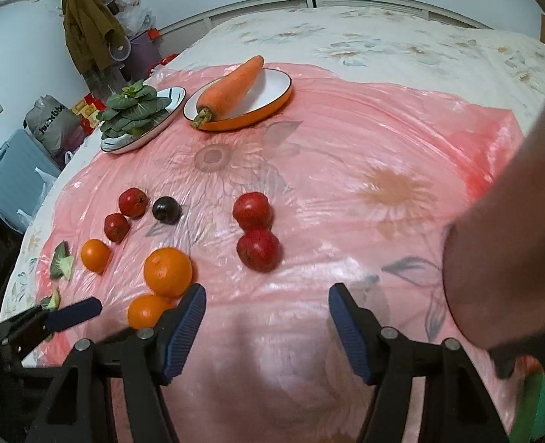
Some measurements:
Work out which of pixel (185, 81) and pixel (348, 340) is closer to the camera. Pixel (348, 340)
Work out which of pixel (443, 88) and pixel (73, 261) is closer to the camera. Pixel (73, 261)
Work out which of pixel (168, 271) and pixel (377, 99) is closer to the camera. Pixel (168, 271)
